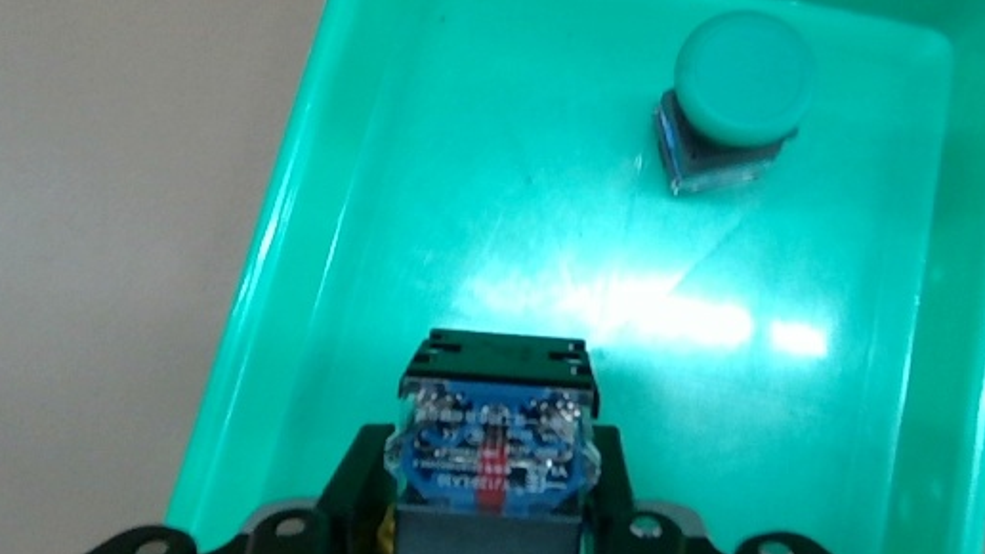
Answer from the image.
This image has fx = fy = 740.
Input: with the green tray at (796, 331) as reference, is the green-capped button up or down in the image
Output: up
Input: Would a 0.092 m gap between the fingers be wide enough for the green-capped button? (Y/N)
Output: Y
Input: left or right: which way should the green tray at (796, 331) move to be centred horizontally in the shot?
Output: left
